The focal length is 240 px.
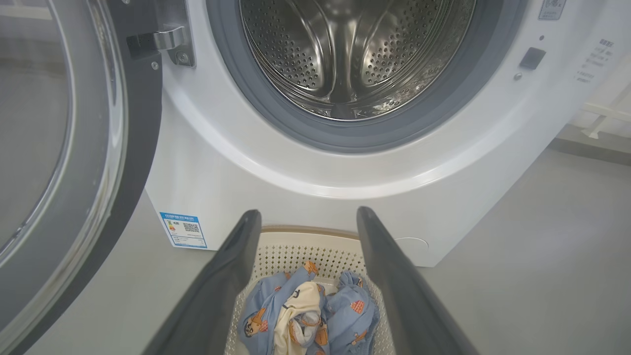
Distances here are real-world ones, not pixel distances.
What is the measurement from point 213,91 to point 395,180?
0.29 m

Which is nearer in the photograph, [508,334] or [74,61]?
[74,61]

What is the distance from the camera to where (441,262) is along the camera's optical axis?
1.916 ft

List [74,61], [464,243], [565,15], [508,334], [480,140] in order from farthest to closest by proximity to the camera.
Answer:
[464,243]
[508,334]
[480,140]
[565,15]
[74,61]

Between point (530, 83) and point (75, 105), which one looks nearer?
point (75, 105)

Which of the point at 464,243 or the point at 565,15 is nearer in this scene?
the point at 565,15

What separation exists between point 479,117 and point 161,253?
61.8 cm

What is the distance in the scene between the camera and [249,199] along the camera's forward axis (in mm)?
399

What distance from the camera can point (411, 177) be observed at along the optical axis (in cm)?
38.1

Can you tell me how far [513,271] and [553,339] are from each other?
0.508ft

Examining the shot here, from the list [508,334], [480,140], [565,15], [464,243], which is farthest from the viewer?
[464,243]

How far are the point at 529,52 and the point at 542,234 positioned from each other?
0.70m

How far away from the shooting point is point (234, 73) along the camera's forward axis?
27.8cm

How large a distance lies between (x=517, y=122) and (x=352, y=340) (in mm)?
386

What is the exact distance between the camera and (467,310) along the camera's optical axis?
50.1cm

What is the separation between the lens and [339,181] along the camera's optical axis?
0.39m

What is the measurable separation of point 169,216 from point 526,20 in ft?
1.85

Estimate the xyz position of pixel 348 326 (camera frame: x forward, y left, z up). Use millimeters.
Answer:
(370, -53, -236)

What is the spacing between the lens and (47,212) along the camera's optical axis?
0.576ft

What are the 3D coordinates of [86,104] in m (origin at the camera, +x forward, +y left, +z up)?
(0.170, 0.165, 0.049)

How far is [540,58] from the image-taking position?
0.868ft

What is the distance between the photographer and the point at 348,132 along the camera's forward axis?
0.34 m

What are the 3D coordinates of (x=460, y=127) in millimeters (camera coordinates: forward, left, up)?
(329, -198, 60)
